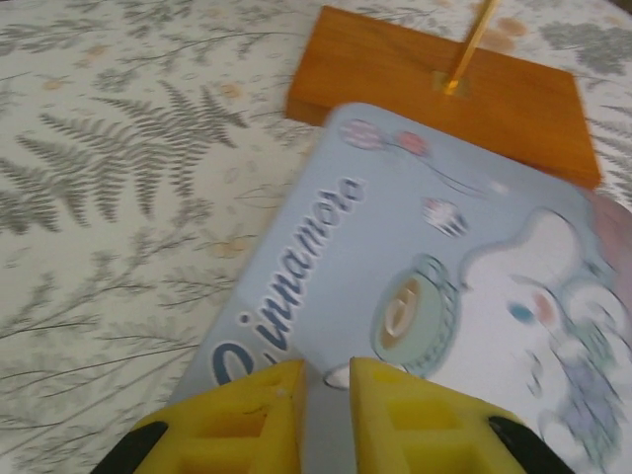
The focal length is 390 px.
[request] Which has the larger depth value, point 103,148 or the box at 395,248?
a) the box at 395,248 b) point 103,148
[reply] b
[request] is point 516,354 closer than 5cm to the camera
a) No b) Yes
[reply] a
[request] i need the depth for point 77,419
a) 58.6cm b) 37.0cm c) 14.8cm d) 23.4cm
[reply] c
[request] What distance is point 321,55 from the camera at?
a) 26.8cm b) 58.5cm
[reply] a
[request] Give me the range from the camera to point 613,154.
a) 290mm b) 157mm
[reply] a
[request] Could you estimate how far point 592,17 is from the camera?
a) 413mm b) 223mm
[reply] a
